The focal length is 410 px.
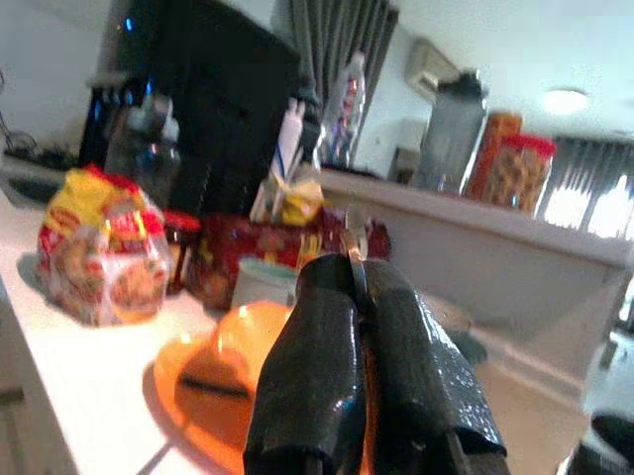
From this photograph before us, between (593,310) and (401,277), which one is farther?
(593,310)

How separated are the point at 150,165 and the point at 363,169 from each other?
42.0 cm

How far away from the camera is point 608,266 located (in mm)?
533

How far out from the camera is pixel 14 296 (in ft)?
1.35

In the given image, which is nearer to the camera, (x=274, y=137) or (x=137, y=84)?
(x=137, y=84)

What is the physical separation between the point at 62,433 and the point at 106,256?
176mm

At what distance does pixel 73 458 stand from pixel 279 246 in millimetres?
367

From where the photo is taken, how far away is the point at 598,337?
53.6 centimetres

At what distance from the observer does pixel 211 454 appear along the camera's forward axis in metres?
0.26

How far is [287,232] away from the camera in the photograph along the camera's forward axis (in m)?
0.59

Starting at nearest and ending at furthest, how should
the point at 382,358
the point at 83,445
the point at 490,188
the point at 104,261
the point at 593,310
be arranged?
the point at 382,358 → the point at 83,445 → the point at 104,261 → the point at 593,310 → the point at 490,188

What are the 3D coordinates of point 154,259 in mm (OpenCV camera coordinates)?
(-181, 24, 437)

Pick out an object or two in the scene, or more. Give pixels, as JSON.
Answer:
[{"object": "thin metal utensil", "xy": [352, 243]}]

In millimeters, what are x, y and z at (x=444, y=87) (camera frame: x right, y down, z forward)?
(253, -308, 819)

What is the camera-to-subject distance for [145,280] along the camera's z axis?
1.395 feet

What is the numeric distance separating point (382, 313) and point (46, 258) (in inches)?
18.26

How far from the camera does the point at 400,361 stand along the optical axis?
0.06 meters

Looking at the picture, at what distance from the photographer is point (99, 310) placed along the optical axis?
0.39 metres
